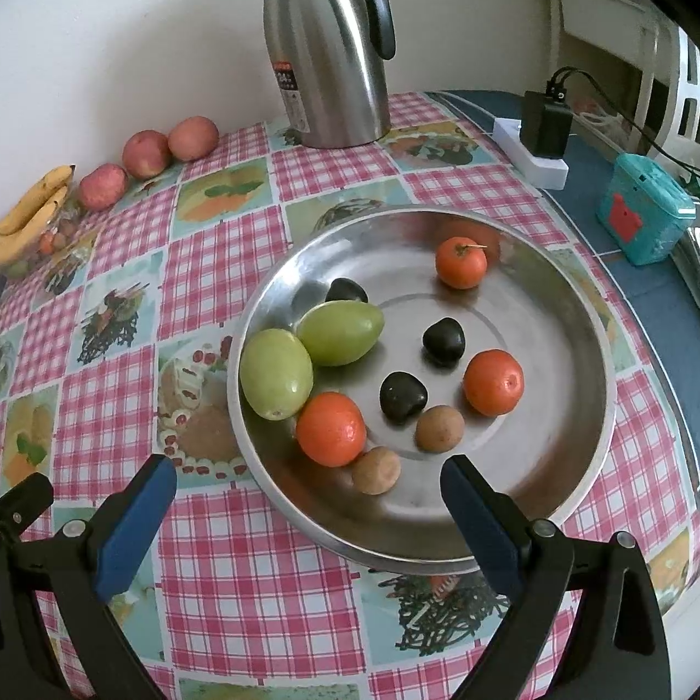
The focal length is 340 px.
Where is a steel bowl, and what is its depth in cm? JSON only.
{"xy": [543, 453], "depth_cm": 15.2}
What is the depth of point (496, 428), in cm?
17.0
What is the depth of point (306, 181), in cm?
30.3
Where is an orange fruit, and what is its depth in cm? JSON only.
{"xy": [330, 428], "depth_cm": 15.9}
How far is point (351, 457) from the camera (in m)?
0.16
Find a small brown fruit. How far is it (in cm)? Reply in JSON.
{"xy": [439, 426], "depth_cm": 16.1}
